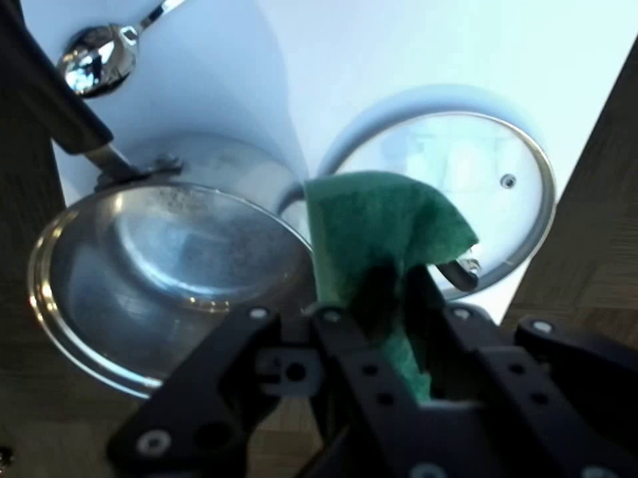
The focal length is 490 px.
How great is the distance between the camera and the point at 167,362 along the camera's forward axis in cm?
33.6

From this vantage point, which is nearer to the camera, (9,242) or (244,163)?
(244,163)

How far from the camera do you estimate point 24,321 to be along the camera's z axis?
1.239 meters

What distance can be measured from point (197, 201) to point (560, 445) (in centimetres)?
29.2

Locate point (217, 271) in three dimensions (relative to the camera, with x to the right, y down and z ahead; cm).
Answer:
(-7.9, 2.5, 37.5)

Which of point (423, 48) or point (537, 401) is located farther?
point (423, 48)

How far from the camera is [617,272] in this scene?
4.034ft

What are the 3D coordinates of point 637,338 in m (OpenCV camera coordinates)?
(0.878, 0.275, 1.378)

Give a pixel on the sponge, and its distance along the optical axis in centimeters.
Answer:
(381, 216), 15.3 centimeters

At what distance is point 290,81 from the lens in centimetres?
30.6

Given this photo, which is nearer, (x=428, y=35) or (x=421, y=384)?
(x=421, y=384)

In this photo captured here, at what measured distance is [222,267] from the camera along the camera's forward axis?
0.373 m

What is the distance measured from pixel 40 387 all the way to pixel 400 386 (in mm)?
1595

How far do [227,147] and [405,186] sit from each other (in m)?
0.177

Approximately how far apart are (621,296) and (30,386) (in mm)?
1642

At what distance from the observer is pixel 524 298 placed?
127.4 cm

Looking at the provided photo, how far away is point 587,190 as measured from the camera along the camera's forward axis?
106.9 centimetres

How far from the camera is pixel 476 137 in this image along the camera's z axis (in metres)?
0.333
